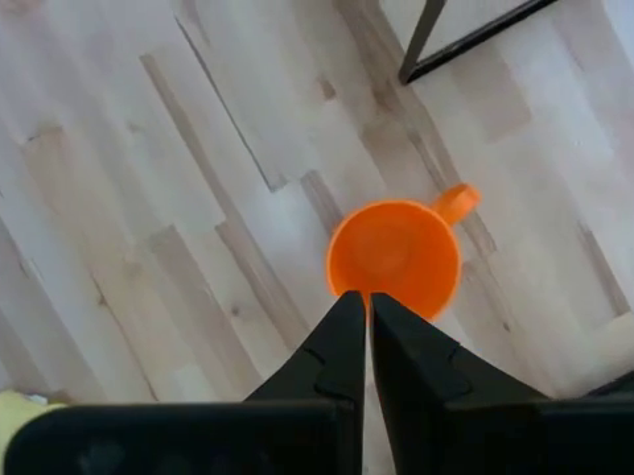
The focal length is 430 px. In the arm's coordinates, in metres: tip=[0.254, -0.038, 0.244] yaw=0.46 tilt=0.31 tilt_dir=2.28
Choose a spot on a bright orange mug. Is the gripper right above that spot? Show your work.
Bright orange mug: at (394, 257)
Where the gripper would land: (371, 240)
Gap right in the picture ≈ 0.019 m
Gap up in the picture ≈ -0.015 m
Picture right, in the arm's axes = (cos(yaw), sin(yaw)) = (cos(0.46), sin(0.46)) = (0.896, 0.444)
Picture up, in the arm's axes = (-sin(yaw), cos(yaw)) = (-0.444, 0.896)
Move = gap right * picture right + gap up * picture up = 0.019 * (0.896, 0.444) + (-0.015) * (-0.444, 0.896) = (0.024, -0.005) m
Target = tip + move = (0.254, -0.038) + (0.024, -0.005) = (0.278, -0.043) m
Distance to move = sqrt(0.024^2 + (-0.005)^2) = 0.025 m
Lined up (within 0.02 m)? 0.025 >= 0.02, so no
